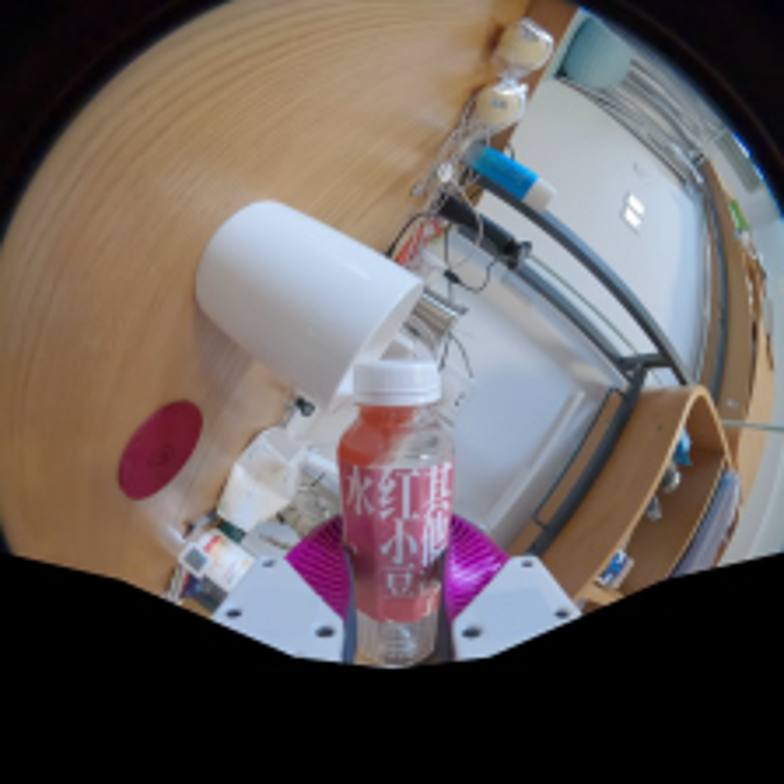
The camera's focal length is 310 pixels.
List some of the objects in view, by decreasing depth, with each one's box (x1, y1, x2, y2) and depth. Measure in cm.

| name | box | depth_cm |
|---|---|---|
| white plastic package | [217, 427, 304, 532] | 34.5 |
| white plastic package | [178, 528, 256, 595] | 32.9 |
| blue and white tube | [466, 144, 556, 214] | 27.9 |
| dark red round coaster | [119, 402, 203, 500] | 15.7 |
| white cylindrical container | [196, 200, 424, 410] | 10.3 |

